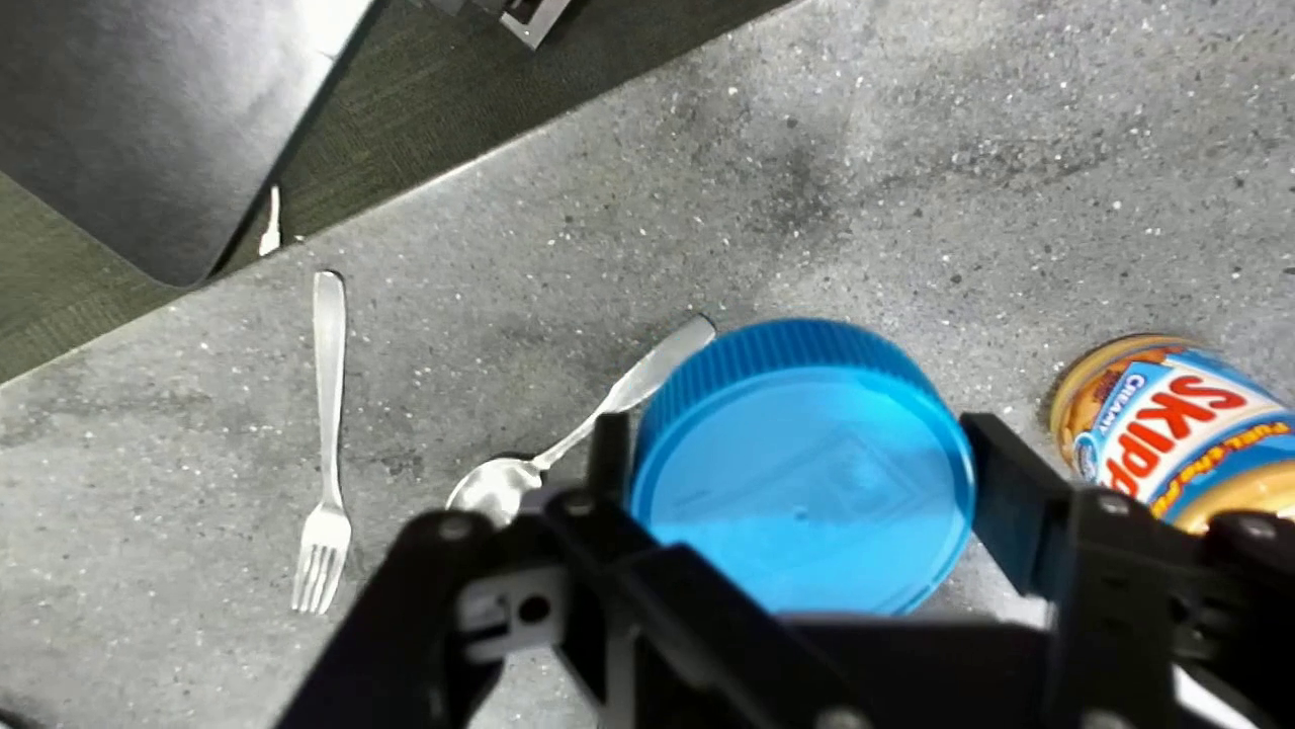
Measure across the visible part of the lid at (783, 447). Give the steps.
Actual span ≈ 6.9 cm
Edge pixels: (669, 375), (958, 557)
Apparent span = sqrt((958 - 669)^2 + (557 - 375)^2) = 342 px
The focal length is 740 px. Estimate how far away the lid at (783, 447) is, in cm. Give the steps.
Depth = focal length * actual span / apparent span = 740 * 6.9 / 342 = 14.9 cm
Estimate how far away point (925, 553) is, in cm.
15.0
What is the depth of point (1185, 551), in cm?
11.6
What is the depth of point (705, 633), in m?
0.085
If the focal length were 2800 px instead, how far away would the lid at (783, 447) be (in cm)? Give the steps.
Depth = focal length * actual span / apparent span = 2800 * 6.9 / 342 = 56.5 cm
